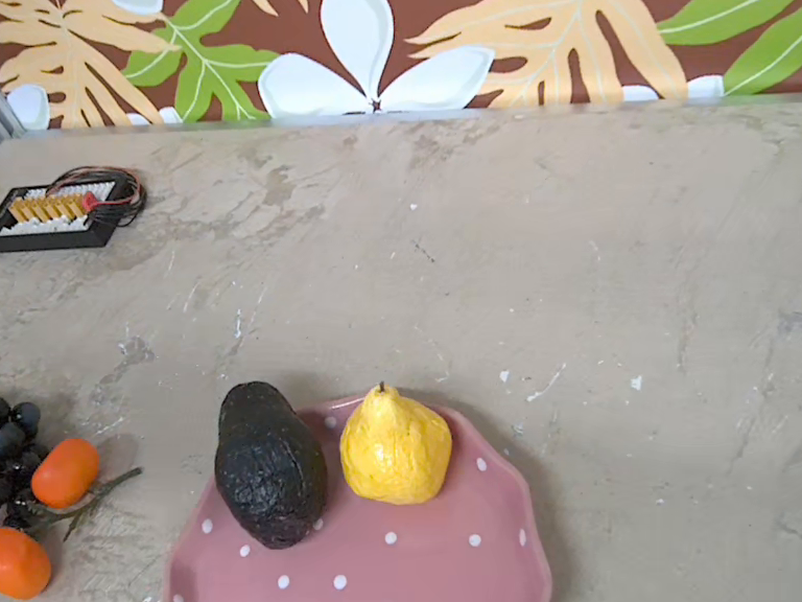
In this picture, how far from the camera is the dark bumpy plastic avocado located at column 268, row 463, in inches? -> 13.6 in
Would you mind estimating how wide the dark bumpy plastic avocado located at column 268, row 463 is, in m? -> 0.054 m
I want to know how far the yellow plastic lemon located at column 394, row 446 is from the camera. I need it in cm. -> 33.9 cm
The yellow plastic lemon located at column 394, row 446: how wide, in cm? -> 5.6 cm
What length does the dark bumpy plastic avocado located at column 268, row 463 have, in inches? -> 3.1 in
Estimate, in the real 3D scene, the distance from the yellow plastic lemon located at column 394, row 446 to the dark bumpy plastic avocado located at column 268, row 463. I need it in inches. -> 2.4 in
